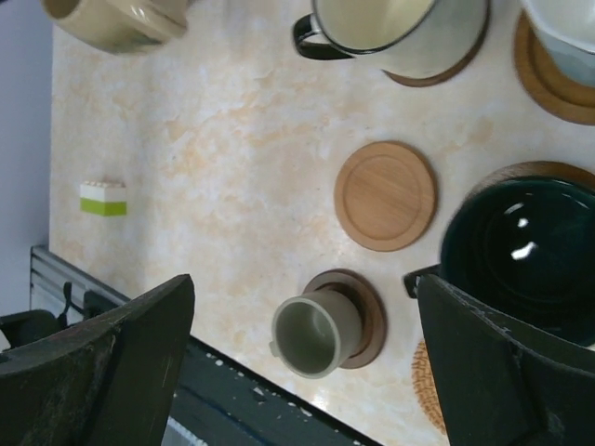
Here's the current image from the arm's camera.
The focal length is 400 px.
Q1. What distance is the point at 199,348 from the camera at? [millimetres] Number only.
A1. 493

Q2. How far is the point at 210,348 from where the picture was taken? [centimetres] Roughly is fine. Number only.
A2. 48

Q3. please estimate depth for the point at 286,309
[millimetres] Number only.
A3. 332

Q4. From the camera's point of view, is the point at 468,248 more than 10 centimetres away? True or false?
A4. true

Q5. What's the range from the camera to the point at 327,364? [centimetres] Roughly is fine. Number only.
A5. 32

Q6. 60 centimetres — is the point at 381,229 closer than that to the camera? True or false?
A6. true

